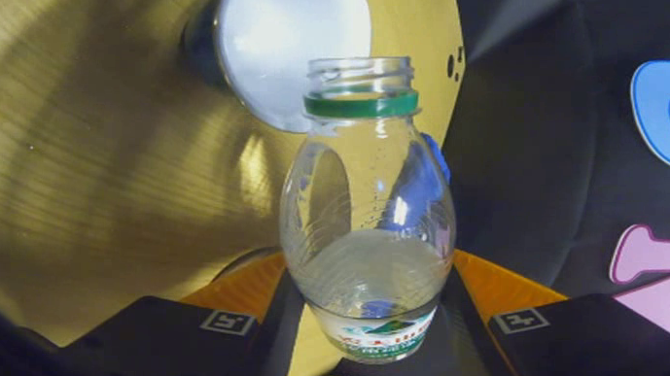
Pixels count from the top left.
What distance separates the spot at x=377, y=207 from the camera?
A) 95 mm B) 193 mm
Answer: A
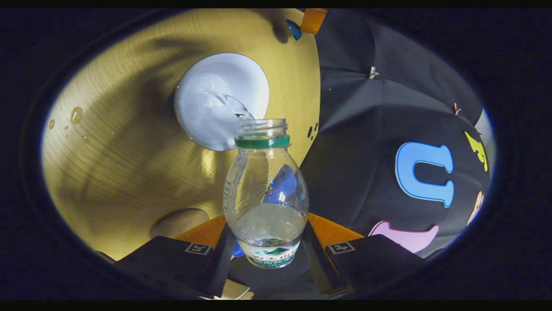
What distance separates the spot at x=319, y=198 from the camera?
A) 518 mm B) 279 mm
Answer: A
